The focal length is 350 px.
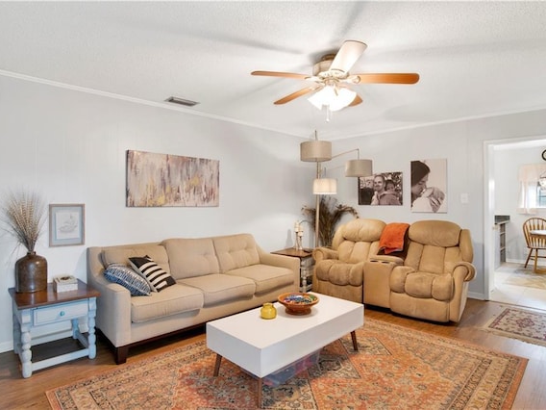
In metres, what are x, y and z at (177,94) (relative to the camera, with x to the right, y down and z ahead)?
(-1.02, -1.17, 3.66)

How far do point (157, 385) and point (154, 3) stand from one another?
2.49 metres

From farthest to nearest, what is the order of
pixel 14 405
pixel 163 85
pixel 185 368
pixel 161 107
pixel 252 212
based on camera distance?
pixel 252 212 → pixel 161 107 → pixel 163 85 → pixel 185 368 → pixel 14 405

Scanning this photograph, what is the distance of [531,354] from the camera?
2.94m

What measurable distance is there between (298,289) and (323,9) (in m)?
3.22

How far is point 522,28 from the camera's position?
2.26 m

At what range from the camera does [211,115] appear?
14.7ft

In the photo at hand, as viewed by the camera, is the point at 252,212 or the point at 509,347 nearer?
the point at 509,347

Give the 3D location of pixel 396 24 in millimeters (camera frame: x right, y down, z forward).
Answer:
(785, -1146, 2200)

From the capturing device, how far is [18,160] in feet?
9.98

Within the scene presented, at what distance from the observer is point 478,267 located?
14.9ft

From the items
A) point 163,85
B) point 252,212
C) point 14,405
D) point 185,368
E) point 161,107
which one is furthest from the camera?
point 252,212

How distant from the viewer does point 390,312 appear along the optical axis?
411cm

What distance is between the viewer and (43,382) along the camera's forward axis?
98.0 inches

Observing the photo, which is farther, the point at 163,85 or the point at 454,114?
the point at 454,114

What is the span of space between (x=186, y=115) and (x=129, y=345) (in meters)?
2.66

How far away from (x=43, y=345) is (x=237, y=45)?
311cm

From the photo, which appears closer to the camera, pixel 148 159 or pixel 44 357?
pixel 44 357

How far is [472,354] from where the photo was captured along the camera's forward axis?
2929 millimetres

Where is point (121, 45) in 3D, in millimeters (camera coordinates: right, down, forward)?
(-1109, -1164, 2516)

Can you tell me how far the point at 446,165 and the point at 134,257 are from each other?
4166 mm

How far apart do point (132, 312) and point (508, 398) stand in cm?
278

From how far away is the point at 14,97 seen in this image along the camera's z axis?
9.96ft
